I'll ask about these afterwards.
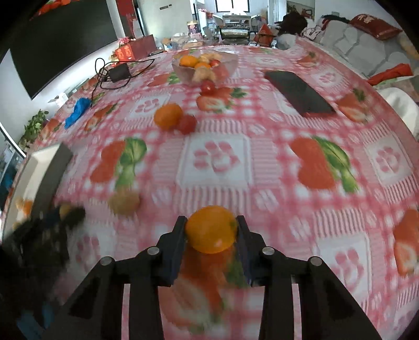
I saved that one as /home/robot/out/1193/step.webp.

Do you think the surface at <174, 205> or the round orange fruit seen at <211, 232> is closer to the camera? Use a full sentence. Of the surface at <174, 205> and the round orange fruit seen at <211, 232>, the camera is closer to the round orange fruit seen at <211, 232>.
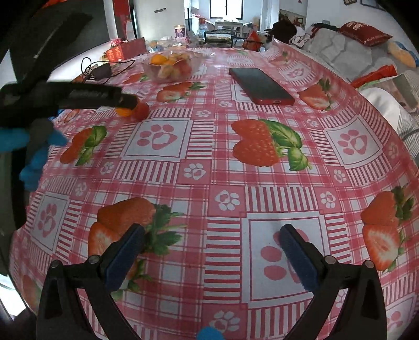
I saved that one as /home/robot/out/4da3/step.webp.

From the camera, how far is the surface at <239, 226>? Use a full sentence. The range from the camera to the surface at <239, 226> is 11.6cm.
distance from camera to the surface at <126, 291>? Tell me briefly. The surface at <126, 291> appears at a camera distance of 8.4cm.
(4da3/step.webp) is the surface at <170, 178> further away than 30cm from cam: No.
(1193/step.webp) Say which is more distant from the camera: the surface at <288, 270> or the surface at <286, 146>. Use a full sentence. Comparing the surface at <286, 146> and the surface at <288, 270>, the more distant object is the surface at <286, 146>.
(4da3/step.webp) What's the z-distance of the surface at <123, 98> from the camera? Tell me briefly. The camera is separated from the surface at <123, 98> by 14.0cm.
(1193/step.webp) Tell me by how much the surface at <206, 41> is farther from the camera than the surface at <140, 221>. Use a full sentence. The extra depth of the surface at <206, 41> over the surface at <140, 221> is 55.4cm.
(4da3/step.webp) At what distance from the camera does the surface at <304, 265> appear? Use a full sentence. The photo places the surface at <304, 265> at a depth of 6.7cm.
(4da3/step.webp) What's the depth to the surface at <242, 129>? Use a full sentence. Along the camera's viewing axis, the surface at <242, 129> is 17.8cm out.
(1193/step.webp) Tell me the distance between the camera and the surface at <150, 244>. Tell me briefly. Measured from the camera, the surface at <150, 244> is 12.3cm away.
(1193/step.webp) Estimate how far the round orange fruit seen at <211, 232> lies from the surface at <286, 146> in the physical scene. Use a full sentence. The Euclidean distance from the surface at <286, 146> to the round orange fruit seen at <211, 232> measures 13.1cm.
